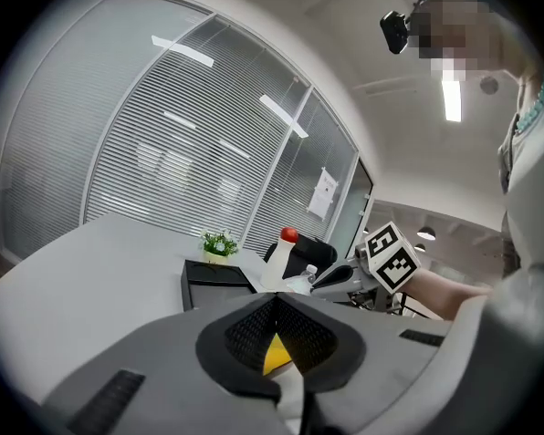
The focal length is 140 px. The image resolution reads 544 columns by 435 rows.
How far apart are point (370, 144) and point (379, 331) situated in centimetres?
259.9

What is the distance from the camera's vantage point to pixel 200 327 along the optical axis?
0.049 m

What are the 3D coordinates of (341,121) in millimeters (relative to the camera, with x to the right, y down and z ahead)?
(796, -1118, 1308)

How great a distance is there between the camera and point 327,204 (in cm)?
149.5

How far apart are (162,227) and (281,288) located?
794mm

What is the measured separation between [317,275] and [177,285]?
0.755 meters

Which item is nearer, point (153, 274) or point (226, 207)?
point (153, 274)

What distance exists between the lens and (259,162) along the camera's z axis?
989 millimetres

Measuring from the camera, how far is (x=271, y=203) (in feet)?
3.679

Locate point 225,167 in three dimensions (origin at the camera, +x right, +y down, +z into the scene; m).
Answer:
(-0.309, -0.337, 0.874)

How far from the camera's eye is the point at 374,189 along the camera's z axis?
7.175ft

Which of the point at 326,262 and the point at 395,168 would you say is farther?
the point at 395,168

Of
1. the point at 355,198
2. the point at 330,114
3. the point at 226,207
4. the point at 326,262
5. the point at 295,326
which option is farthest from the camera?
the point at 355,198

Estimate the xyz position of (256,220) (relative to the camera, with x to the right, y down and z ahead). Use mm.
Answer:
(-119, 21, 1082)

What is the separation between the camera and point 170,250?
1.774 feet

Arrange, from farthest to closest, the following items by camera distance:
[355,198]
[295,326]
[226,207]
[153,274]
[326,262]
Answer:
[355,198] → [226,207] → [326,262] → [153,274] → [295,326]

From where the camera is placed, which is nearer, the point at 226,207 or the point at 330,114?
the point at 226,207

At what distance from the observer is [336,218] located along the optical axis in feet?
5.399

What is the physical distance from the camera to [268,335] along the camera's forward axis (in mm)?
85

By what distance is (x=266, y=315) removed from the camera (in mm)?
87

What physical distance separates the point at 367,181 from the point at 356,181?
15.88 inches

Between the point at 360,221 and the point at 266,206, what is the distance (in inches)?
78.19

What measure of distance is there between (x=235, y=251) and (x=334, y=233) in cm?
165.1
